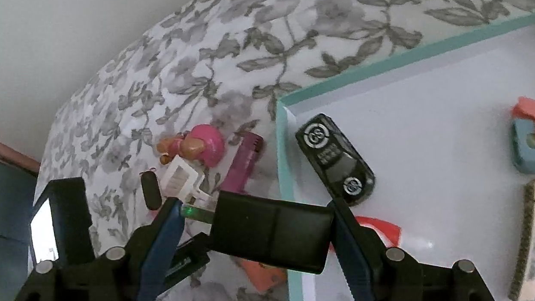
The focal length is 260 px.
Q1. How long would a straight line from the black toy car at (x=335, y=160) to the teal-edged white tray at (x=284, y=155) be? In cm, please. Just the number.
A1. 4.0

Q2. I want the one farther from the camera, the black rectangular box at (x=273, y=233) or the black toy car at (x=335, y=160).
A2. black toy car

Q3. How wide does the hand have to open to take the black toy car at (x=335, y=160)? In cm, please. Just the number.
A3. 3.1

